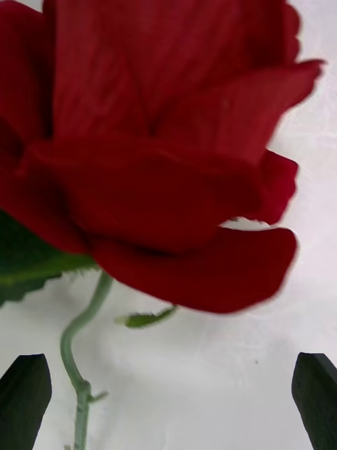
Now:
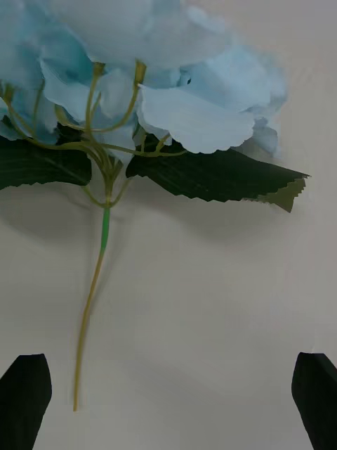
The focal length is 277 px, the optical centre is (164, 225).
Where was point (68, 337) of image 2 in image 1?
out of view
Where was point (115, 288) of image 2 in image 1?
out of view
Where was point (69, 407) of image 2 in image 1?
out of view
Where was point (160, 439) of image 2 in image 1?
out of view
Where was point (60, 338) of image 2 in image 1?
out of view
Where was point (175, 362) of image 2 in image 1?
out of view
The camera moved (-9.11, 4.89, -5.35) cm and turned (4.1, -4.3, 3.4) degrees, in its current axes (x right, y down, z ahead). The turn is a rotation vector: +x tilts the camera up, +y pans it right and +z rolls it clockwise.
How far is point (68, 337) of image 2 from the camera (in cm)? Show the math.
Same point in image 1: out of view, so can't triangulate
Estimated depth ≈ 21.3 cm
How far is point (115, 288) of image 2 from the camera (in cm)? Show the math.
Same point in image 1: out of view, so can't triangulate
Estimated depth ≈ 20.1 cm
